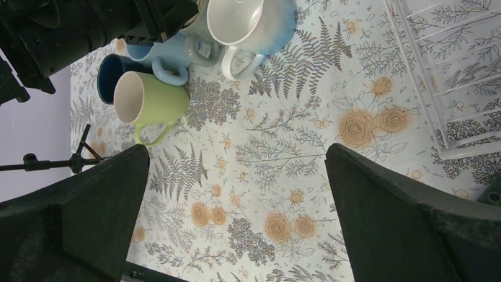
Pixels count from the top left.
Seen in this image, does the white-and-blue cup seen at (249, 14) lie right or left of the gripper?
right
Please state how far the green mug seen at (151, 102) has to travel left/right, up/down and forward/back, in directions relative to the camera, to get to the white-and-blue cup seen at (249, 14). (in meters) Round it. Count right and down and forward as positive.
+0.15, -0.13, -0.01
